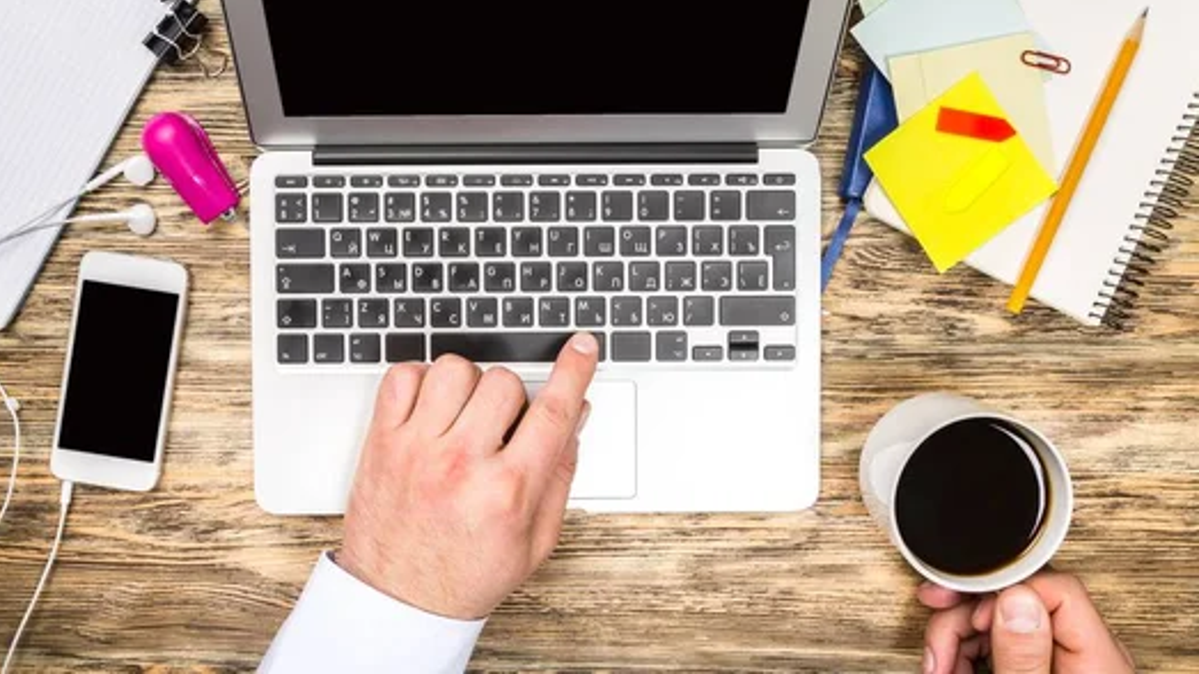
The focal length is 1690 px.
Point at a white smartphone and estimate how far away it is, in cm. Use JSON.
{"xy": [120, 372], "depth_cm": 89.4}
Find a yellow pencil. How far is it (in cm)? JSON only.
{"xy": [1076, 166], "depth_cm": 88.4}
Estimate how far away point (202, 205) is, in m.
0.884
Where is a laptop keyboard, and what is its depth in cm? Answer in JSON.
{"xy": [535, 267], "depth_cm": 86.5}
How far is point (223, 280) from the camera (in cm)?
90.3
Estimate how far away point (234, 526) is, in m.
0.906
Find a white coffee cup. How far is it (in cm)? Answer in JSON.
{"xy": [911, 439], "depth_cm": 85.0}
